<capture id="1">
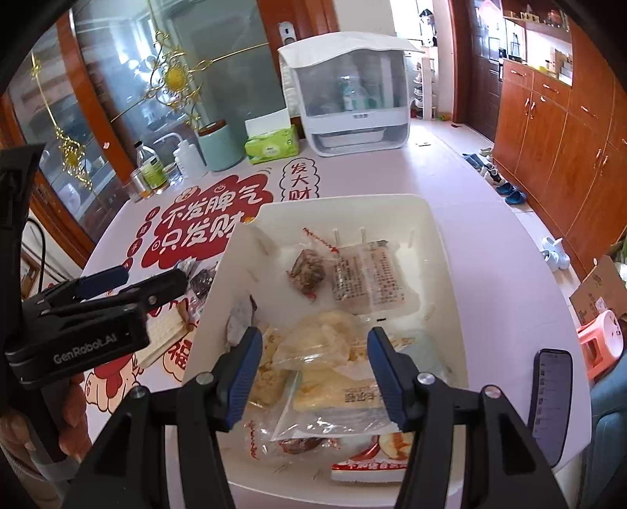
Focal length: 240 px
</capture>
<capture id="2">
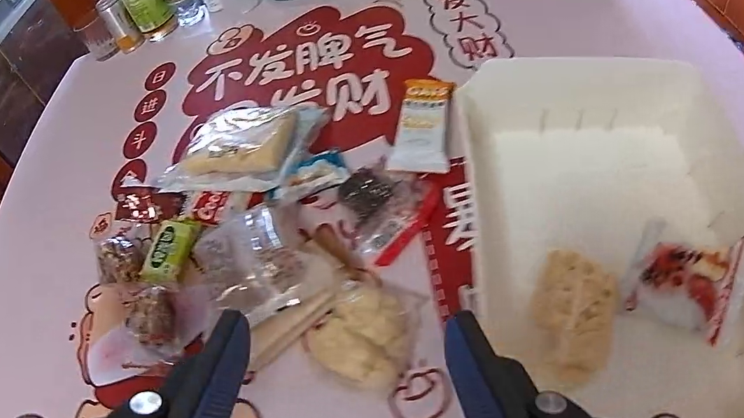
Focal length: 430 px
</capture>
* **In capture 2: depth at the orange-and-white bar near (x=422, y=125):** 15 in
